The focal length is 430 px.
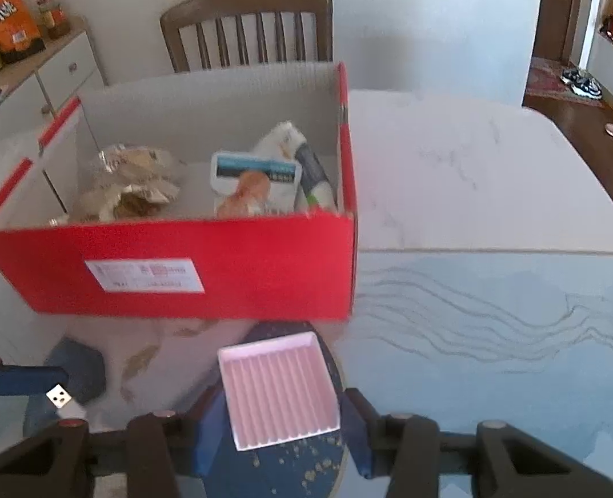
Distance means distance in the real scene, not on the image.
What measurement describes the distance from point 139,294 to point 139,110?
0.217 meters

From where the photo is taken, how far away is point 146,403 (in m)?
0.268

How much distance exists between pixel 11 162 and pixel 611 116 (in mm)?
2811

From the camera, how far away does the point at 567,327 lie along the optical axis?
0.943ft

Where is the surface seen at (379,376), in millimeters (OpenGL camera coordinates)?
(49, -84, -274)

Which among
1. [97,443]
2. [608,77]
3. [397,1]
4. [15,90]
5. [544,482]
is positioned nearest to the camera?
[544,482]

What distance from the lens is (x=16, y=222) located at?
298 mm

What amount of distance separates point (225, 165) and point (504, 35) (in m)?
1.101

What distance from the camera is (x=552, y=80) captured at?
7.314 feet

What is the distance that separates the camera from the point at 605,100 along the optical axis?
2.100 m

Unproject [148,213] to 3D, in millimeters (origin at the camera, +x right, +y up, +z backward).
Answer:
(-131, 31, -337)

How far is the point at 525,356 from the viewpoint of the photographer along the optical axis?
0.901 ft

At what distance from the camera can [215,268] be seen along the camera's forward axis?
26.2 centimetres

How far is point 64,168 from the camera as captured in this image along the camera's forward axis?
371mm

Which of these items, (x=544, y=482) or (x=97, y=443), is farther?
(x=97, y=443)

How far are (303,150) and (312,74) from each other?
0.092 metres

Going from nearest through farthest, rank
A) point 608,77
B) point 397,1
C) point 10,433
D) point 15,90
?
1. point 10,433
2. point 15,90
3. point 397,1
4. point 608,77

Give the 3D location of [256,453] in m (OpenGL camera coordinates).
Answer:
(-0.031, -0.126, -0.242)

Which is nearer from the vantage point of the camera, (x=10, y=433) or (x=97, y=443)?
(x=97, y=443)

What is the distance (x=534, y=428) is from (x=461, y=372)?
0.067 metres

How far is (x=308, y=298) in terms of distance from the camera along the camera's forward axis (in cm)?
28.4

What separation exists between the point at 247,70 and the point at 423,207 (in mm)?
208

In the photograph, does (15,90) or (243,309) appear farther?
(15,90)
